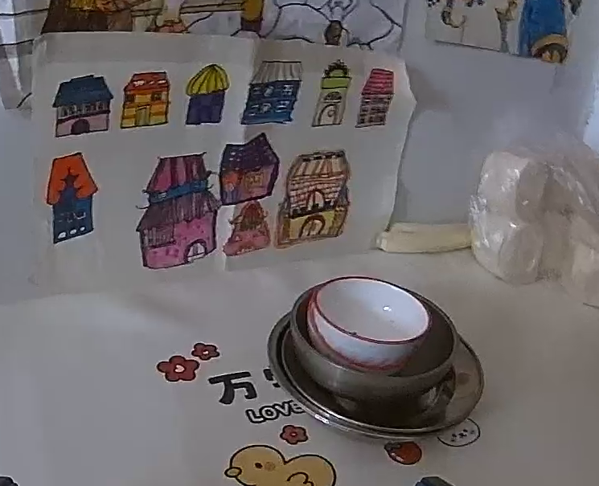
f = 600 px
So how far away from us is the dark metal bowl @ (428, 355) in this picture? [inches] 16.3 inches.
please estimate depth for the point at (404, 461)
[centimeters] 39.6 centimeters.
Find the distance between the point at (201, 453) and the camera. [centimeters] 37.5 centimeters.
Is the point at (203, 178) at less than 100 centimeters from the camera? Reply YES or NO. YES.
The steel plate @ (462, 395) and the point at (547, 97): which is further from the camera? The point at (547, 97).
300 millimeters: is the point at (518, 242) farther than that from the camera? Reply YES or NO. YES.
